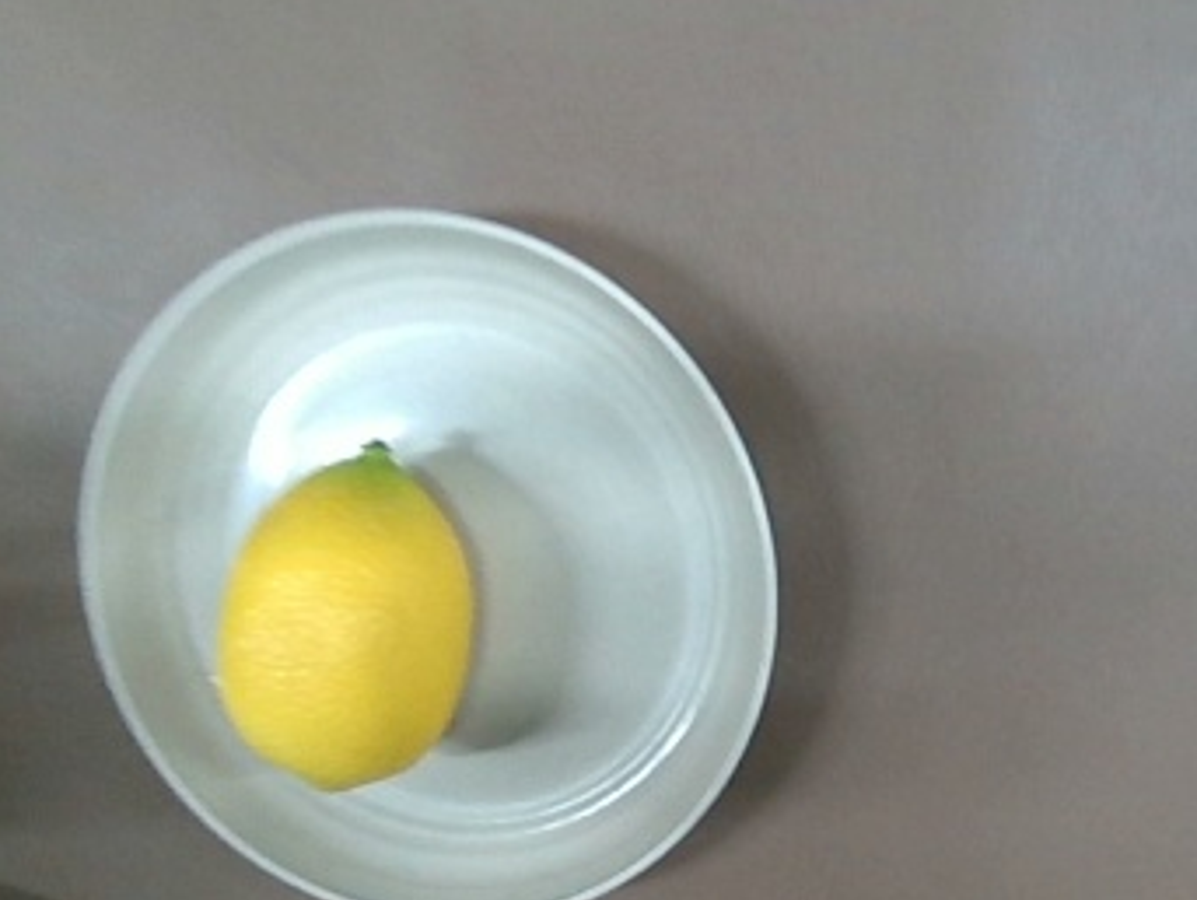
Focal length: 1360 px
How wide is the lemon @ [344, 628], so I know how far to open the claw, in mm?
About 71 mm.
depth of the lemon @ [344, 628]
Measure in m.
About 0.331 m.
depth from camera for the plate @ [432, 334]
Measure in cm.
About 37.3 cm.
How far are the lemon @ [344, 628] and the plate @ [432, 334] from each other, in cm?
About 9.0 cm.
